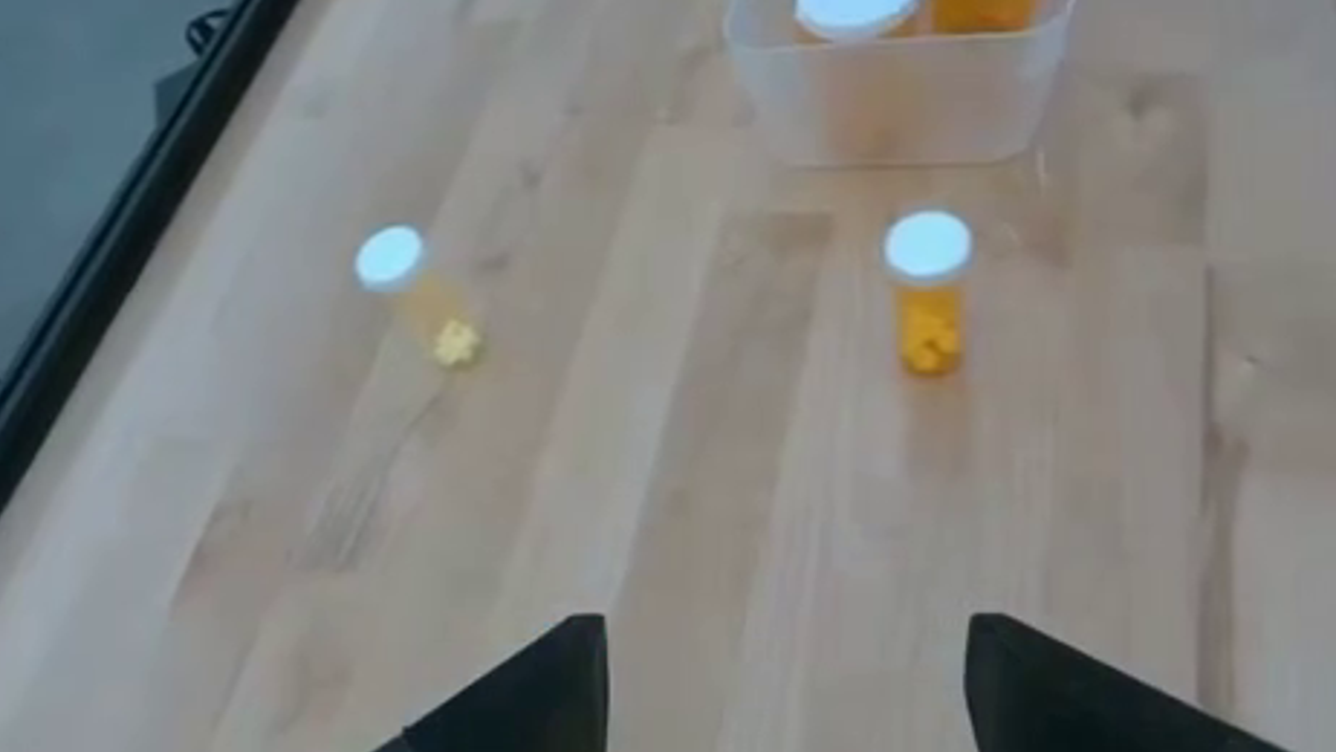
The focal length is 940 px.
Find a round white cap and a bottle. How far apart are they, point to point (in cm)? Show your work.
Round white cap: pixel (845, 21), depth ~ 33.7 cm
Bottle: pixel (420, 290), depth ~ 35.4 cm
Offset across the image ~ 18.4 cm
Depth offset = 35.4 - 33.7 = 1.7 cm
Total distance = sqrt(offset across the image**2 + depth offset**2) = sqrt(18.4**2 + 1.7**2) = 18.5 cm
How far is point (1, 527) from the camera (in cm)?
41.2
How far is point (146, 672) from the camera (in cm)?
36.1
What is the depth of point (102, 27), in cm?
224.1
